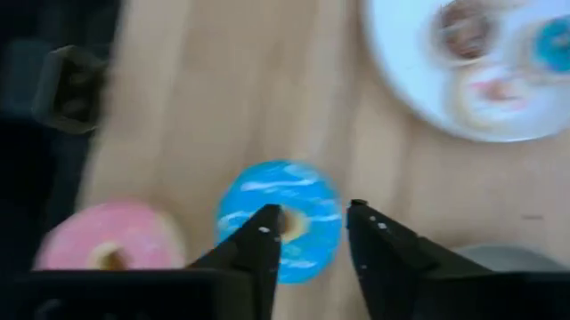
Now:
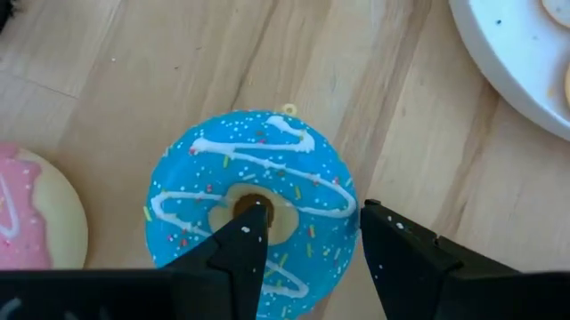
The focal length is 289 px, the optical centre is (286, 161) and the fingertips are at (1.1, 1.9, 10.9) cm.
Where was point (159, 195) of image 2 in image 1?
[226, 215]
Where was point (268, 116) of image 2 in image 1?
[283, 166]
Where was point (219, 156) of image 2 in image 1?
[258, 192]
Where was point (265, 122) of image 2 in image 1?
[283, 170]
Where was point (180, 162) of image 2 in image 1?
[236, 197]
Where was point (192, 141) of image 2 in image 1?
[241, 184]
